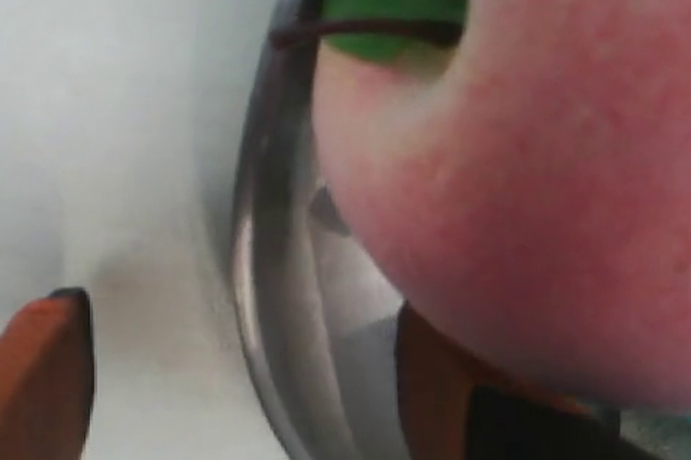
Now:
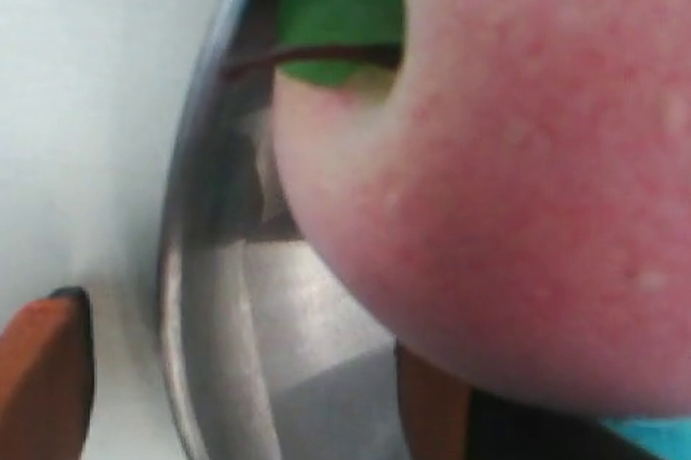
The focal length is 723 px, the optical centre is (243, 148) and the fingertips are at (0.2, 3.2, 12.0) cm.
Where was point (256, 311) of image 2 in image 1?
[319, 263]
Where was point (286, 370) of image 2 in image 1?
[343, 313]
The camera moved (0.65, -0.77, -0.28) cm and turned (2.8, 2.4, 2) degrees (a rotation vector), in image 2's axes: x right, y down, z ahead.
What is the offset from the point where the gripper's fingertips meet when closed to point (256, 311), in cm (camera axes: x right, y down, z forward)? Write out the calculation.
Same point in image 1: (319, 263)
Lens distortion: small
Without the rotation = (319, 263) rotated by (-2.8, -2.4, -2) degrees = (294, 297)
Disparity in x = 294 - 256 = 38 px
Pixels from centre = 294 - 243 = 51 px
Depth = (focal length * move right - pixels from centre * move ahead) / disparity = (723 * 0.65 - 51 * (-0.28)) / 38 = (469.95 - (-14.28)) / 38 = 484.23 / 38 = 12.7 cm
Right of the camera = (x - centre x) * depth / focal length = (256 - 243) * 12.7 / 723 = 0.2 cm
Down from the camera = (y - centre y) * depth / focal length = (311 - 148) * 12.7 / 723 = 2.9 cm
From the fingertips = (right, down, depth) - fingertips = (0.2, 2.9, 12.7) - (0.2, 3.2, 12.0) = (0.0, -0.3, 0.7) cm
Between the fingers? maybe
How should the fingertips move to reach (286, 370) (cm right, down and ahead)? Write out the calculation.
Same point in image 1: (343, 313)
Lens distortion: small
Without the rotation = (343, 313) rotated by (-2.8, -2.4, -2) degrees = (320, 347)
Disparity in x = 320 - 286 = 34 px
Pixels from centre = 320 - 243 = 77 px
Depth = (focal length * move right - pixels from centre * move ahead) / disparity = (723 * 0.65 - 77 * (-0.28)) / 34 = (469.95 - (-21.56)) / 34 = 491.51 / 34 = 14.5 cm
Right of the camera = (x - centre x) * depth / focal length = (286 - 243) * 14.5 / 723 = 0.9 cm
Down from the camera = (y - centre y) * depth / focal length = (370 - 148) * 14.5 / 723 = 4.5 cm
From the fingertips = (right, down, depth) - fingertips = (0.9, 4.5, 14.5) - (0.2, 3.2, 12.0) = (0.7, 1.3, 2.5) cm
Between the fingers? no
